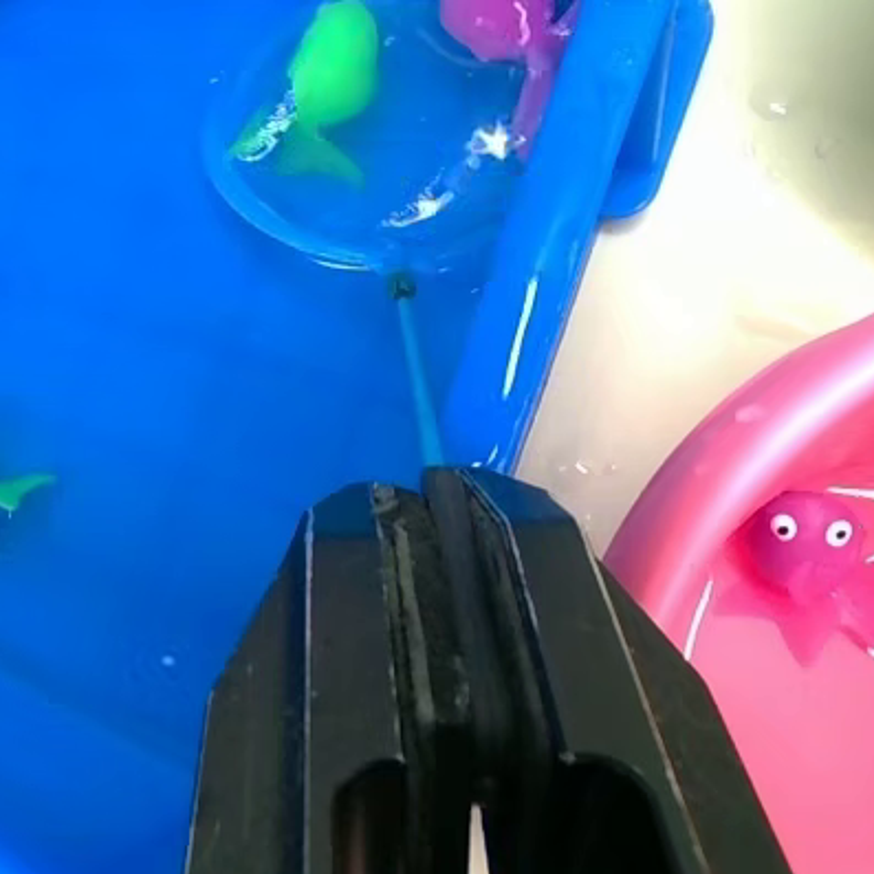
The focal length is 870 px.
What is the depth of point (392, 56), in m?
0.182
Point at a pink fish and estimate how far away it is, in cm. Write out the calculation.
Pixel: (802, 544)
Opposite edges: (781, 635), (855, 517)
Span in the image = √((855 − 781)² + (635 − 517)²) = 139 px
Real span ≈ 2.5 cm
Distance = focal length × real span / span in the image = 870 × 2.5 / 139 = 15.6 cm
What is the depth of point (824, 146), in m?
0.173
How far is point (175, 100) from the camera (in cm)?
19.8
